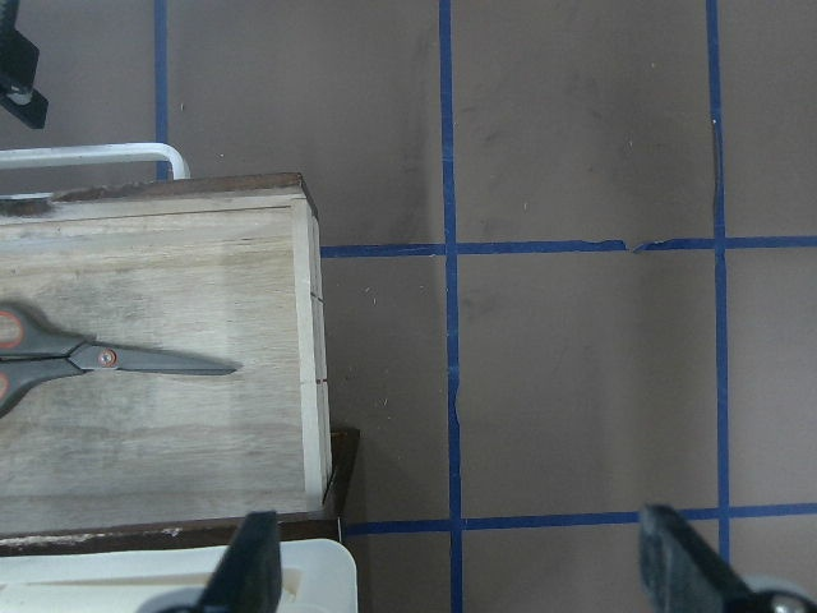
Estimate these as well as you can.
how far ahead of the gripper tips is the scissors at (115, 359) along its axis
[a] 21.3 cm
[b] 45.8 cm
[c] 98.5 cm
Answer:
[a]
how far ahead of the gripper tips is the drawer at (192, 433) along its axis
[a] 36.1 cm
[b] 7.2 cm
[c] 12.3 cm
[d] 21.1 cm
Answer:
[d]
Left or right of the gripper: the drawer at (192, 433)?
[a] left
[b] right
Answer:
[a]
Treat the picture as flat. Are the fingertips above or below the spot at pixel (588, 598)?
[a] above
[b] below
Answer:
[a]
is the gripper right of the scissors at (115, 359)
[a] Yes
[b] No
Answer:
[a]
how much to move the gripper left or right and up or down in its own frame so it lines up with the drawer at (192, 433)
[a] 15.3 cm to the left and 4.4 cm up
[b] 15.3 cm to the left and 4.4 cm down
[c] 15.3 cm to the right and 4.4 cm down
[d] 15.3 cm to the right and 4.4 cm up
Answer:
[b]
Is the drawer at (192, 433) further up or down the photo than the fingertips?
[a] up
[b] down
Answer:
[a]
